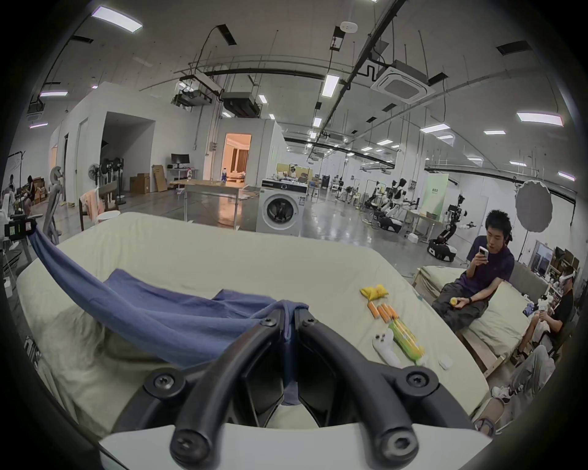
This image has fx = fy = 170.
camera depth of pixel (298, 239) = 110 centimeters.
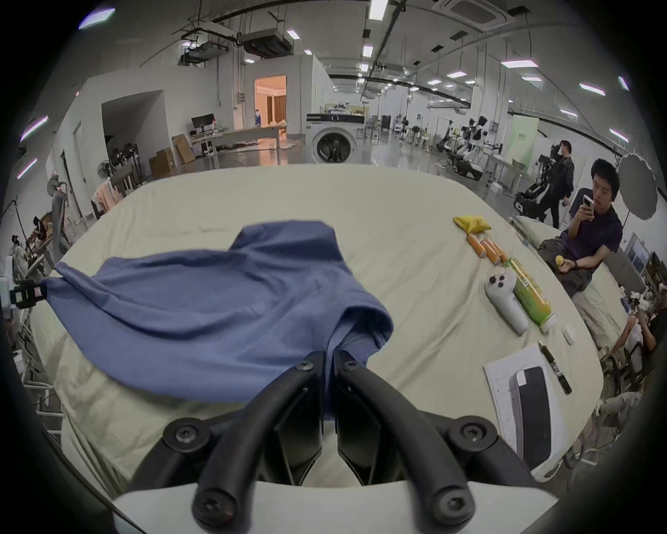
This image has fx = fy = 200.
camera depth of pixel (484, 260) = 38 centimeters.
